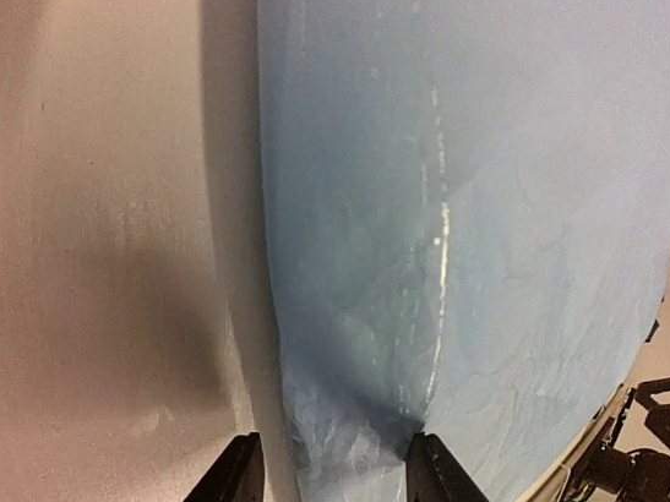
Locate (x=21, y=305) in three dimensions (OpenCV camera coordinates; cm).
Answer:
(-6.0, 1.1, 6.4)

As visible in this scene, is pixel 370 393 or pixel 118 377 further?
pixel 370 393

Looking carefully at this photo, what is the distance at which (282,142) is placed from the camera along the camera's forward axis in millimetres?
92

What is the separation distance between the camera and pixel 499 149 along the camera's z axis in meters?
0.150

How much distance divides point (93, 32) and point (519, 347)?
0.231 m

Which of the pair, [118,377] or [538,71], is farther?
[538,71]

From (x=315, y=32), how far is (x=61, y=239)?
71mm

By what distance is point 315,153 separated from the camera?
9.7 cm

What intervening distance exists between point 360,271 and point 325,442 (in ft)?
0.186

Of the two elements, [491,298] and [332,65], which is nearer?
[332,65]

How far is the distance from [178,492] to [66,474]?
0.105 ft

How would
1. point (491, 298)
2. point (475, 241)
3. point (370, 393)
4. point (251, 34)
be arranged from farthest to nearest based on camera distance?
point (491, 298) > point (475, 241) > point (370, 393) > point (251, 34)

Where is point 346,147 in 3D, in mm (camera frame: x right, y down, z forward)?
(3, -26, 102)

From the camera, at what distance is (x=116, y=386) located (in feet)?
0.264

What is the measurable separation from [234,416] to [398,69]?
4.10 inches

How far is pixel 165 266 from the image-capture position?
0.083 metres

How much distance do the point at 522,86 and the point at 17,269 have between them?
176 mm

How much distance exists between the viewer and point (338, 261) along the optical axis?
0.109m

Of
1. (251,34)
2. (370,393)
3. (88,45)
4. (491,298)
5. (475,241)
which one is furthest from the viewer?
(491,298)

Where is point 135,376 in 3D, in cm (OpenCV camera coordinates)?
(-4.4, 2.8, 8.3)

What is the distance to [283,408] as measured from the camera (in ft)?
0.371

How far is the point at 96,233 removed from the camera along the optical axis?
0.235 feet

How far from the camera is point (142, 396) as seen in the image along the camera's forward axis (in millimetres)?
85
